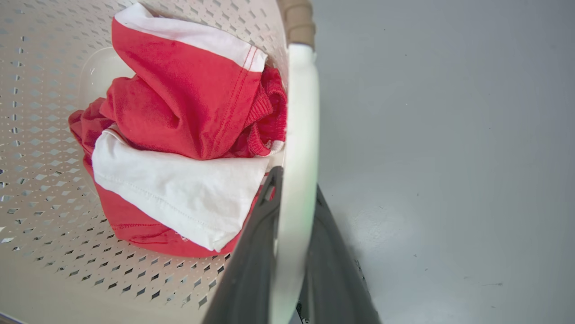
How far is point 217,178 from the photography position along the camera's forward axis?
0.148 metres

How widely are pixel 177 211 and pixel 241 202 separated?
4.1 cm

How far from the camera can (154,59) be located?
14.4cm

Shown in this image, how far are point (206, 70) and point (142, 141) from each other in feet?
0.205

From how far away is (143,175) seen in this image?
0.446 ft

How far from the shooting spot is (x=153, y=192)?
0.137 metres

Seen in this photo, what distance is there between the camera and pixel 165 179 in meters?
0.138

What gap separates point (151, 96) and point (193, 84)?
0.028 metres

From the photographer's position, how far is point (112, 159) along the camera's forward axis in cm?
13.2

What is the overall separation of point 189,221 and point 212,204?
17 millimetres

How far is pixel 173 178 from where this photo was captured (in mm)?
140

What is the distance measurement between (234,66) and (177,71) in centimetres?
3.7

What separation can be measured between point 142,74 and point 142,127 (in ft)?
0.114

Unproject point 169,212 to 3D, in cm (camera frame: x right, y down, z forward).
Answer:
(-7.4, 3.4, 14.0)

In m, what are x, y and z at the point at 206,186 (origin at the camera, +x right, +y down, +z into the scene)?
(-0.052, 0.018, 0.146)

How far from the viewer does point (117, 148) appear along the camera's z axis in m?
0.134

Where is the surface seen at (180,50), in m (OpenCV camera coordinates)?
(-0.071, -0.074, 0.148)

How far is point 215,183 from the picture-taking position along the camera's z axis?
148 millimetres
